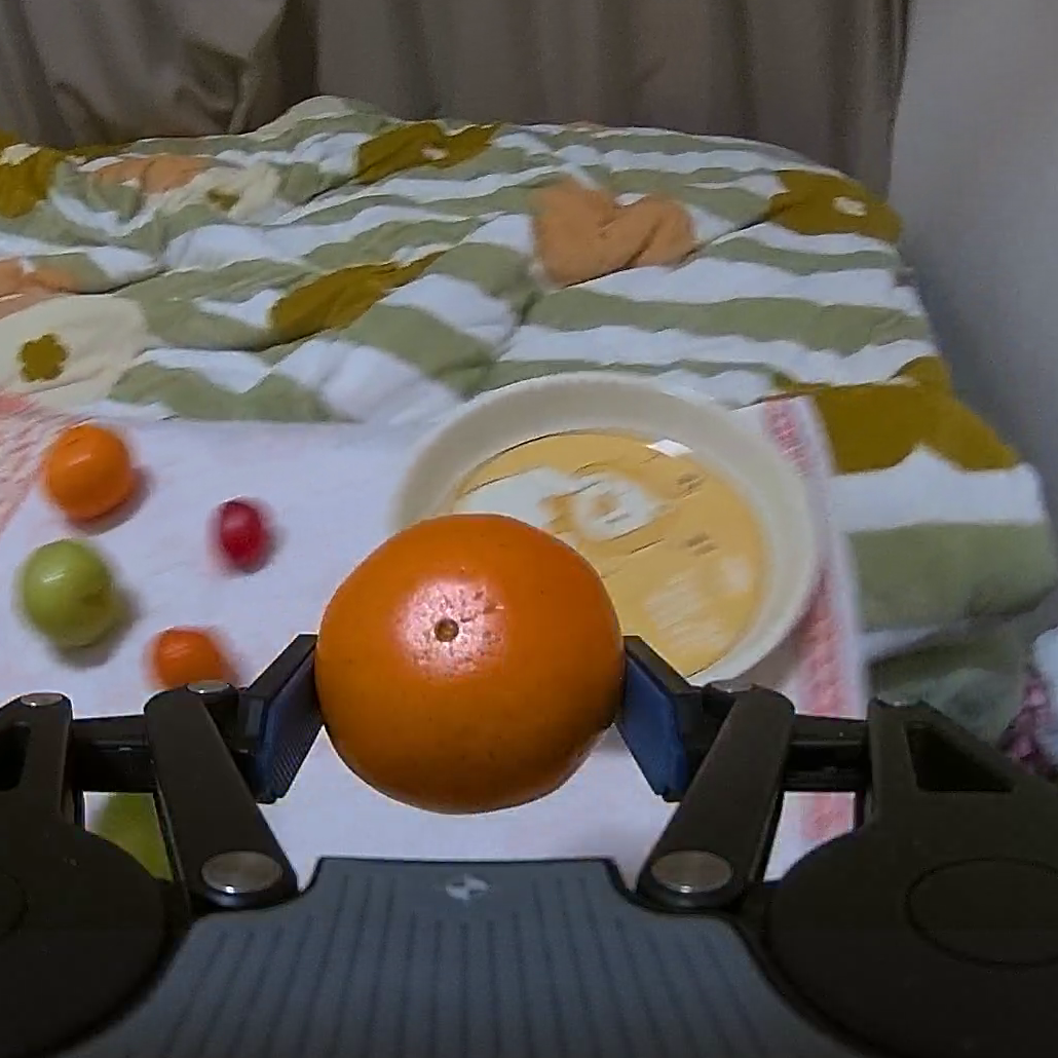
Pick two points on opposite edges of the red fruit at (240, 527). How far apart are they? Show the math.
True size ≈ 3.7 cm
Edges: (233, 500), (251, 570)
Size in pixels = √((251 − 233)² + (570 − 500)²) = 72 px
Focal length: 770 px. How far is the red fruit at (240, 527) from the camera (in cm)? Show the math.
Distance from the camera = focal length × true size / size in pixels = 770 × 3.7 / 72 = 39.6 cm
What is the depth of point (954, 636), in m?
0.489
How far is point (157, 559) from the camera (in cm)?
38.7
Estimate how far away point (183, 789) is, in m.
0.072
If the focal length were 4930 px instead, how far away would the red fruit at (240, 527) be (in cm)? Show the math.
Distance from the camera = focal length × true size / size in pixels = 4930 × 3.7 / 72 = 253.3 cm
